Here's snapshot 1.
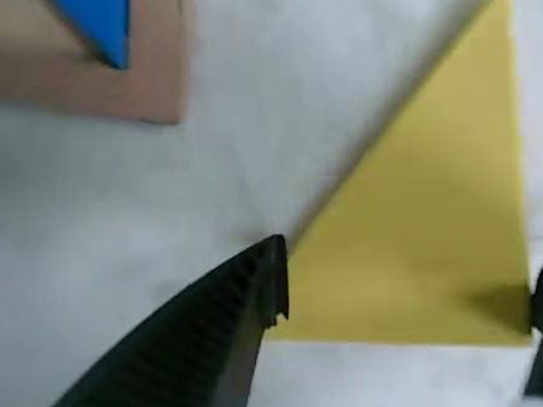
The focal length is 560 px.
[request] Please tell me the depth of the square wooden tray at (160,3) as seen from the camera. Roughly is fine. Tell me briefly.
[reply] That's 10 cm.
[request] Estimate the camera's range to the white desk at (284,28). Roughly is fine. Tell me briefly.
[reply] It's about 11 cm away.
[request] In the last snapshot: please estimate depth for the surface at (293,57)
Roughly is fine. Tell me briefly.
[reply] Maybe 11 cm.
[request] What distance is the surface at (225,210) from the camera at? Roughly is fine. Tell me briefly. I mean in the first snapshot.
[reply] Approximately 12 cm.
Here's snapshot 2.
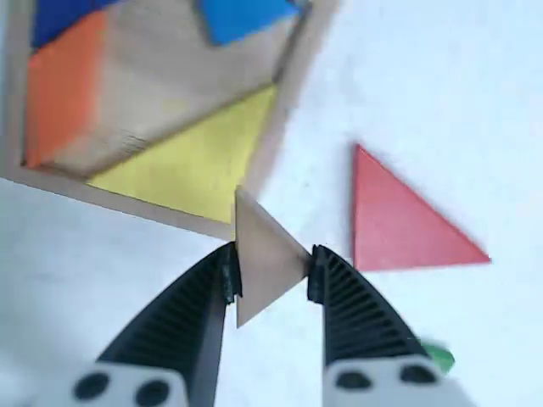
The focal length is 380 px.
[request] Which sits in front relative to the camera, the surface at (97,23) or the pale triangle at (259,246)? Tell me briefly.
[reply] The closer one is the pale triangle at (259,246).
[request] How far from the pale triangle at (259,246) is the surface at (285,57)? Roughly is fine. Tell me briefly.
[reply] roughly 8 cm
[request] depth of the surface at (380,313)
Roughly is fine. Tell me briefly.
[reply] I'd say 10 cm.
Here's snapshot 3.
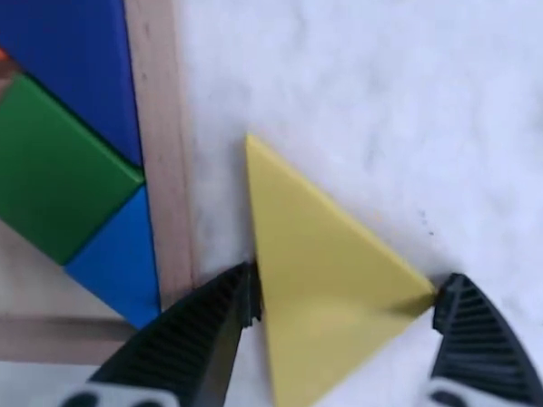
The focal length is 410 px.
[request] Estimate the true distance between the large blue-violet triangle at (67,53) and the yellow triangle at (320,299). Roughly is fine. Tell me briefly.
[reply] Approximately 9 cm.
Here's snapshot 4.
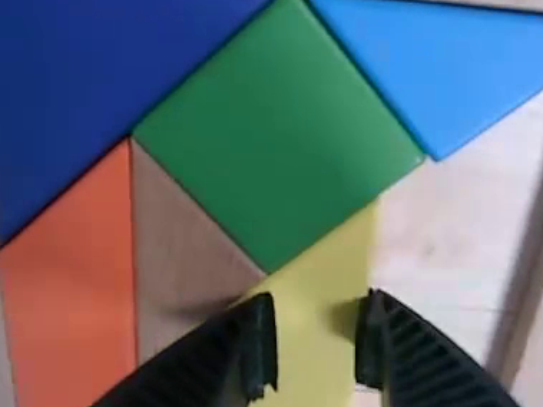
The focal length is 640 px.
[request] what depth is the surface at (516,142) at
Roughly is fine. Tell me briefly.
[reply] It's 11 cm away.
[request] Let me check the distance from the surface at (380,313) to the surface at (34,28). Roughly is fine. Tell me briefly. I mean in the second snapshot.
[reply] Estimated: 17 cm.
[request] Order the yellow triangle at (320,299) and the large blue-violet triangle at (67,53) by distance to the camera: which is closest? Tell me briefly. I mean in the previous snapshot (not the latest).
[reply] Should be the large blue-violet triangle.
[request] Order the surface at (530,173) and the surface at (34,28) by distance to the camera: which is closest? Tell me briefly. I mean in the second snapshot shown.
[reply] The surface at (34,28) is the nearer one.
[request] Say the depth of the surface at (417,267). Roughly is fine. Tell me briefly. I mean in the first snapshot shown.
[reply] Somewhere near 12 cm.
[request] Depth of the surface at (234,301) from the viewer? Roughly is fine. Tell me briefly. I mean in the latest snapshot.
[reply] 13 cm, roughly.
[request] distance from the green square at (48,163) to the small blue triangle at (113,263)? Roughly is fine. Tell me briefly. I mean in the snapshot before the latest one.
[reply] Best guess: 3 cm.
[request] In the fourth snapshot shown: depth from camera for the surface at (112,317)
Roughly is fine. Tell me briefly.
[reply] 14 cm or so.
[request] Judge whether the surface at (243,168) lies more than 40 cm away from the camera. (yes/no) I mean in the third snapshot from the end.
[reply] no
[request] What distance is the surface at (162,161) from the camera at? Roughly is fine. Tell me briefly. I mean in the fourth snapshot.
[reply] Close to 12 cm.
